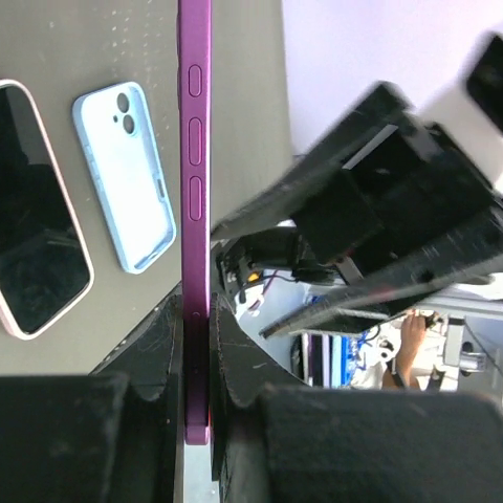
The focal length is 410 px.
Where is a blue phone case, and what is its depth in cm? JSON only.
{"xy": [111, 115], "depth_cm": 32.5}
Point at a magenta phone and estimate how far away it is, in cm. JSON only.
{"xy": [193, 34], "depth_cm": 9.5}
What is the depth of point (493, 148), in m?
0.21
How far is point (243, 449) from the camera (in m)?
0.04
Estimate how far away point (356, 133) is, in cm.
21.3
